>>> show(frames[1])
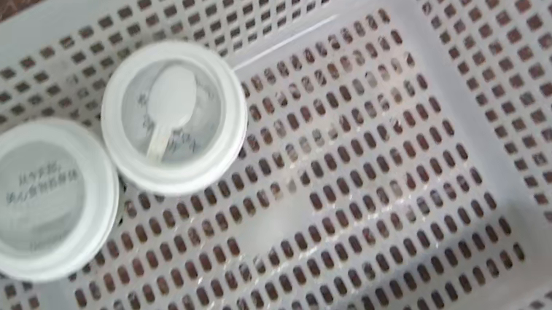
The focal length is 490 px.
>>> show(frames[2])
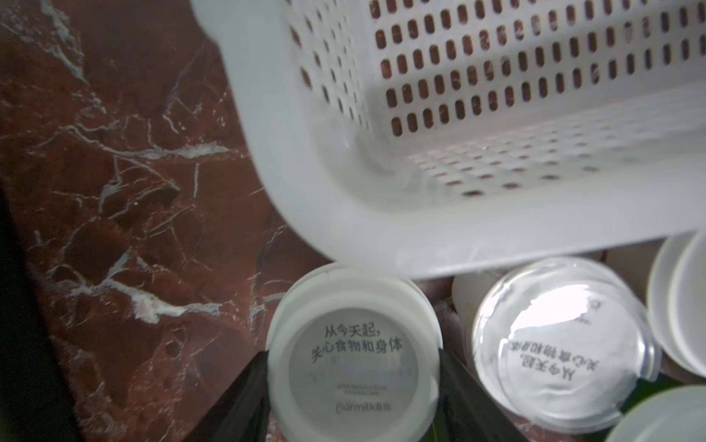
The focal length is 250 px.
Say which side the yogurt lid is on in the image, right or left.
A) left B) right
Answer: B
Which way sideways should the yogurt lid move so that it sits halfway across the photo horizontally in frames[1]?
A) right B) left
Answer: A
